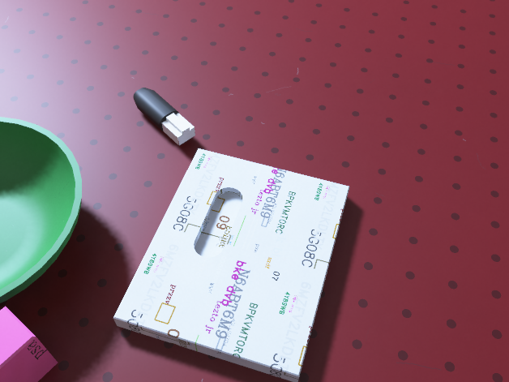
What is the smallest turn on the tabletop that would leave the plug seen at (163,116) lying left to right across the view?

48 degrees

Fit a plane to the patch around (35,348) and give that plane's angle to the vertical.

0 degrees

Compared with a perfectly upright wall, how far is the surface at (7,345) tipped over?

90 degrees

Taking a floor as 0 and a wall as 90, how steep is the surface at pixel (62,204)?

43 degrees

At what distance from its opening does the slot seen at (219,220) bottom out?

0.2 inches

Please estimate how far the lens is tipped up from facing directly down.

36 degrees

